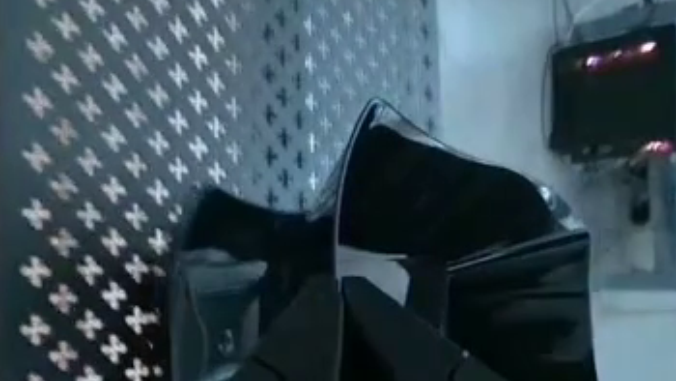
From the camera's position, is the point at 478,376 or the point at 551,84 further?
the point at 551,84

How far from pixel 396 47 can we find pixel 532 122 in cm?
233.6

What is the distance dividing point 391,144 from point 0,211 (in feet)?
0.342

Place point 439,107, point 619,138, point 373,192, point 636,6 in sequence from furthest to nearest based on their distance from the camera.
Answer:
point 636,6 > point 619,138 > point 439,107 > point 373,192

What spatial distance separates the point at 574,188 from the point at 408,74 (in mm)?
2566

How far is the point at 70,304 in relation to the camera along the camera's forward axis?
17.2 cm

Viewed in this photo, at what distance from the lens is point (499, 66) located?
7.735ft

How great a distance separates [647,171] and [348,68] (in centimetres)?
289.6

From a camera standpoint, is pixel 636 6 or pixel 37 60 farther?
pixel 636 6

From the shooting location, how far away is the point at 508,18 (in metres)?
2.448

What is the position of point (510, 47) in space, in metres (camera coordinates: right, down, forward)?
(0.649, -0.542, 2.442)

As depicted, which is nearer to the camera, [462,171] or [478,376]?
[478,376]

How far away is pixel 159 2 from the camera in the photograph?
20.1 cm

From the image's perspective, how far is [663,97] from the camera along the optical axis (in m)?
2.399

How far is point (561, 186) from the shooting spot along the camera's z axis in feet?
8.594

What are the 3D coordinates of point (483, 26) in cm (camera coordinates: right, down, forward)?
(51.7, -58.8, 230.0)

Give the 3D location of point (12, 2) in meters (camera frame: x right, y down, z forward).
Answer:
(-0.091, -0.052, 0.167)

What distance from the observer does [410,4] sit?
0.307 m

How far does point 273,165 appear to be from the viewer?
23.1 cm

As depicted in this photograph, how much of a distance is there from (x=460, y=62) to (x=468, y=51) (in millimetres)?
69

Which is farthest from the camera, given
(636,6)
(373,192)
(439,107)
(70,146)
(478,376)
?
(636,6)

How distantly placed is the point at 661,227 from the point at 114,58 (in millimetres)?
2962

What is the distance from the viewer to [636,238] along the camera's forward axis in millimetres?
2953
